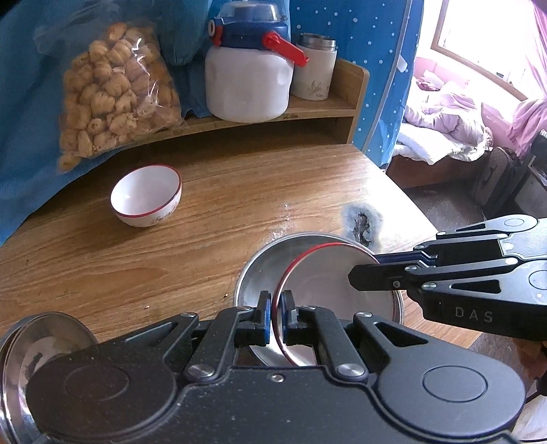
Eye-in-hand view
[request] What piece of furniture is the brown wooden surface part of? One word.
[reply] Table
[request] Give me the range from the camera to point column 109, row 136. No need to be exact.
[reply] 22cm
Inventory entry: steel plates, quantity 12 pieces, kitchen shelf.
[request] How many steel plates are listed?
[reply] The inventory lists 12 pieces.
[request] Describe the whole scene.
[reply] A black robotic gripper holds a red-rimmed white bowl over a metal plate on a wooden table. Another small bowl, more metal dishes, a bag of round brown pieces and some containers are nearby. A bed with pink and white fabric is visible in the background.
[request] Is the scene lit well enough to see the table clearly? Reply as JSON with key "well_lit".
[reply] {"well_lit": true}
